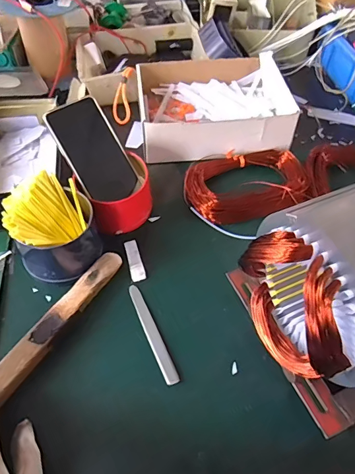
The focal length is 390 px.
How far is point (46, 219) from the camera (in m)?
0.441
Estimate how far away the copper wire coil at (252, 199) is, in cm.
58.5
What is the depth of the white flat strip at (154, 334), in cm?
45.4
